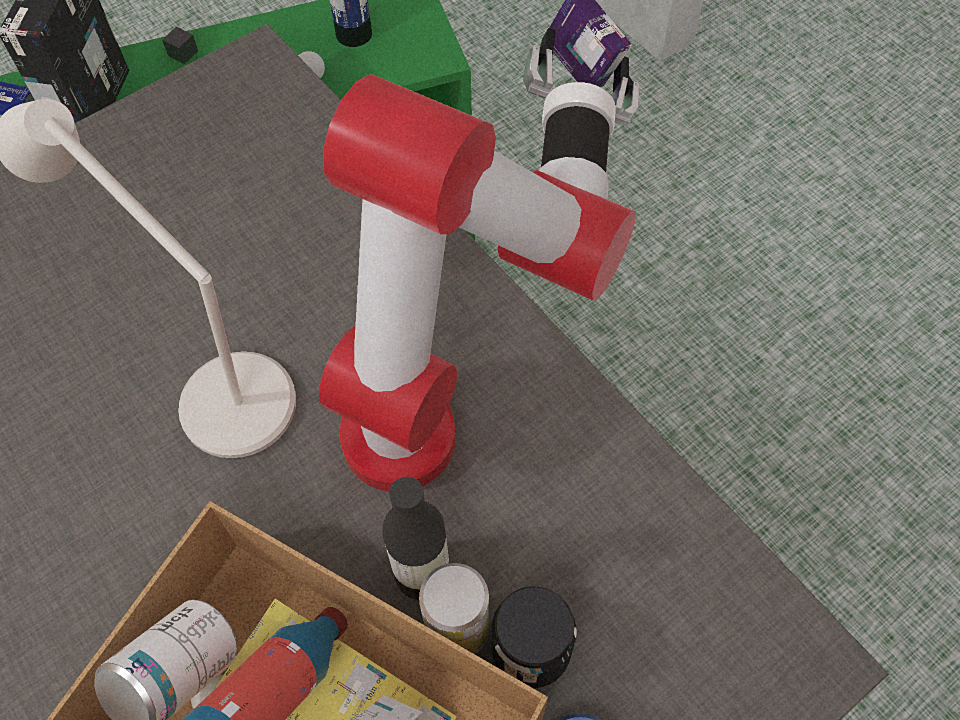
1. What's the camera depth reading for the bottle @ x=276, y=673?
A: 0.885 metres B: 1.295 metres C: 0.413 metres D: 0.605 metres
A
2. So which is further, the spot at x=774, y=350 or the box @ x=588, y=41?
A: the spot at x=774, y=350 B: the box @ x=588, y=41
A
3. How much distance separates the camera from the can @ x=456, y=605?
A: 0.945 metres B: 1.569 metres C: 2.603 metres
A
4. Between the box @ x=588, y=41 and the spot at x=314, y=585, how far is it?
A: 0.306 metres B: 0.665 metres
B
5. Of the spot at x=153, y=713 and the spot at x=314, y=585, which sits deeper in the scene?
A: the spot at x=153, y=713 B: the spot at x=314, y=585
B
6. Give the range difference of the spot at x=470, y=248 relative to the spot at x=367, y=511.
A: 0.173 metres B: 0.093 metres
A
7. What's the camera depth reading for the spot at x=387, y=584?
A: 3.431 metres B: 1.925 metres C: 6.116 metres D: 1.080 metres
D
8. Please report the distance between the lens and the spot at x=466, y=695.
A: 1.020 metres B: 1.829 metres
A
